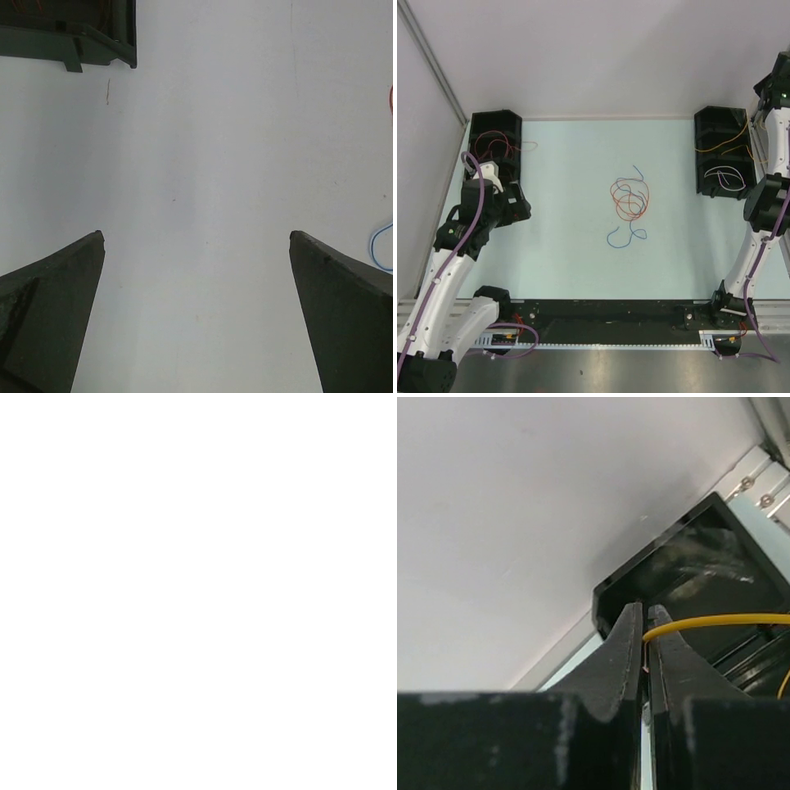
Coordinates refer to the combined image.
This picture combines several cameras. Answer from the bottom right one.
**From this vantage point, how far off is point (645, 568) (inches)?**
15.8 inches

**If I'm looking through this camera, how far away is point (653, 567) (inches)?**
15.7 inches

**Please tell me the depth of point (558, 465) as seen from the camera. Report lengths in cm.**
34.3 centimeters

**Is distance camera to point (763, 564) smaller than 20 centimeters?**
No

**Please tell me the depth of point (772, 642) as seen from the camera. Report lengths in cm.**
32.7 centimeters

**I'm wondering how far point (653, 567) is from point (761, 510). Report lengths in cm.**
13.7 centimeters

